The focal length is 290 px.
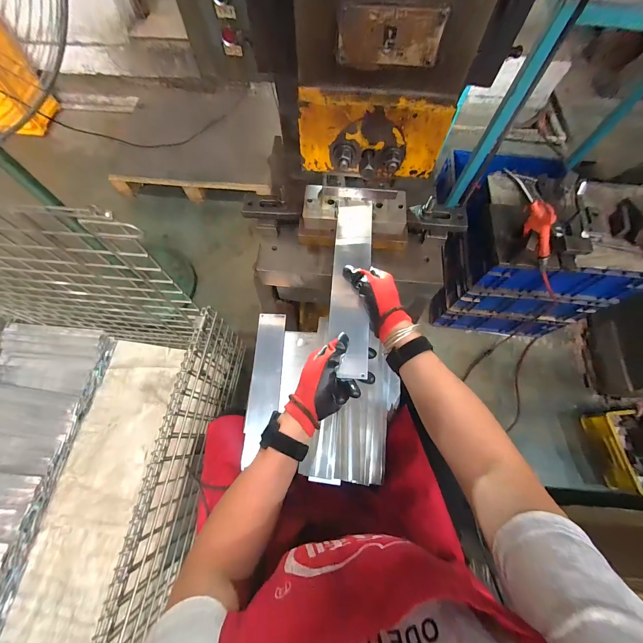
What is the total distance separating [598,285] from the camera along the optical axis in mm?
846

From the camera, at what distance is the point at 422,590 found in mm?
217

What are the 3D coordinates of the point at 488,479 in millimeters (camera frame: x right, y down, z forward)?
(173, 164, 301)

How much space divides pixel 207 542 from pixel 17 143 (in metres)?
2.170

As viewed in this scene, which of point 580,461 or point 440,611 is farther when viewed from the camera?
point 580,461

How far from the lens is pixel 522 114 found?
1462mm

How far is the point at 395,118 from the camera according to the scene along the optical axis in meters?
0.314

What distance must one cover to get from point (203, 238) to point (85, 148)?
95.8cm

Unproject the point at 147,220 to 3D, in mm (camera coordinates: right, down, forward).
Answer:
(-770, -447, 1284)

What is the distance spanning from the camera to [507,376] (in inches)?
45.32

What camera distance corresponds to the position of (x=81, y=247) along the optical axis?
517 millimetres

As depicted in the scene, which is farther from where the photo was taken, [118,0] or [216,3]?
[118,0]

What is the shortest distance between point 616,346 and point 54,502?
1918mm

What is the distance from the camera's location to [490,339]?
1.226 meters

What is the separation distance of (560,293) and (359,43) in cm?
99.5

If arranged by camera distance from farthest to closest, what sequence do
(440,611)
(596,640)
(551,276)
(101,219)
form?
(551,276) > (101,219) > (440,611) > (596,640)

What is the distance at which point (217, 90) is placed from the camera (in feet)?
4.902

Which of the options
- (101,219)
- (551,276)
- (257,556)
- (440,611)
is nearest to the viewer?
(440,611)

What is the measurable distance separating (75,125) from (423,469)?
2.346m

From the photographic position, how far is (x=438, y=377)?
0.368 metres

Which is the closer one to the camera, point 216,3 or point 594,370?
point 216,3

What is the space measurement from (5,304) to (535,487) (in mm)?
1313

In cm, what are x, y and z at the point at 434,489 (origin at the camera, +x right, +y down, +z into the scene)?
(17.9, 26.7, 46.1)
